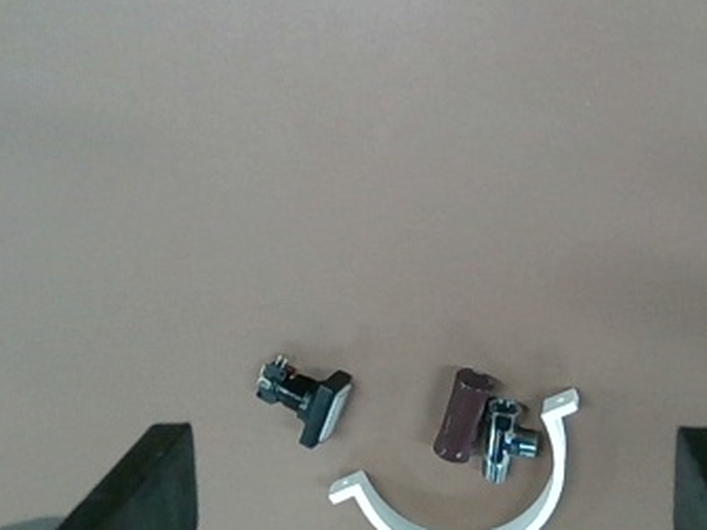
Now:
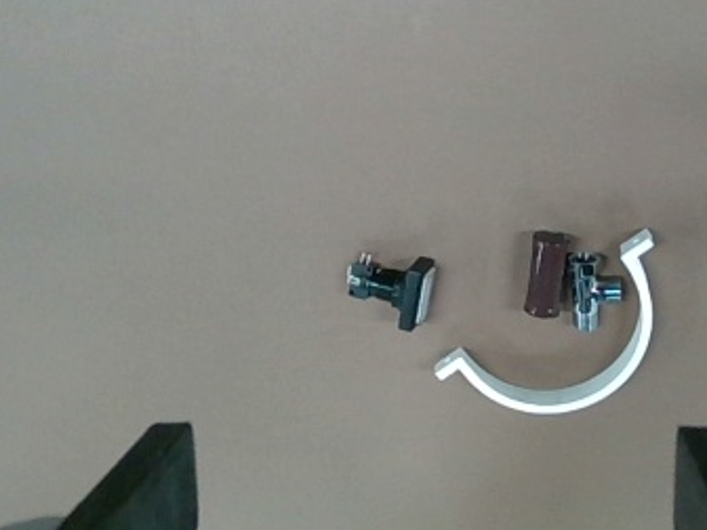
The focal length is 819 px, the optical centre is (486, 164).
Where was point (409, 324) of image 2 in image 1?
[311, 440]
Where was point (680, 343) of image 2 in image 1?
[588, 513]
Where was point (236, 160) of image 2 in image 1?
[170, 235]
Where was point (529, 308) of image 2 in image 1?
[439, 446]
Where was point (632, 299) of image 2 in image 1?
[546, 458]
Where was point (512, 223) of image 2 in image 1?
[439, 356]
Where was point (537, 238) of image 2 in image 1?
[460, 377]
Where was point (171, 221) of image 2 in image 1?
[90, 283]
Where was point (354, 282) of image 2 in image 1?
[264, 385]
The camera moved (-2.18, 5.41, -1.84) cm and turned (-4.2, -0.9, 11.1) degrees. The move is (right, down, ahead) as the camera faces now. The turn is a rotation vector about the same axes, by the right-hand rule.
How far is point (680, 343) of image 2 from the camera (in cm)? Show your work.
Same point in image 1: (588, 513)
Lens distortion: small
Corrected for the turn = (588, 513) rotated by (4.2, 0.9, -11.1) degrees = (656, 419)
Shift in y = 419 − 343 = 76 px
Pixels from centre = 419 − 164 = 255 px
Depth = (focal length × move down − pixels from centre × move ahead) ÷ shift = (819 × 5.41 − 255 × (-1.84)) ÷ 76 = (4430.79 − (-469.2)) ÷ 76 = 4899.99 ÷ 76 = 64.5 cm
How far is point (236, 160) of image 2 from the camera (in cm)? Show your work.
Same point in image 1: (170, 235)
Lens distortion: small
Corrected for the turn = (170, 235) rotated by (4.2, 0.9, -11.1) degrees = (200, 232)
Shift in y = 232 − 160 = 72 px
Pixels from centre = 232 − 164 = 68 px
Depth = (focal length × move down − pixels from centre × move ahead) ÷ shift = (819 × 5.41 − 68 × (-1.84)) ÷ 72 = (4430.79 − (-125.12)) ÷ 72 = 4555.91 ÷ 72 = 63.3 cm
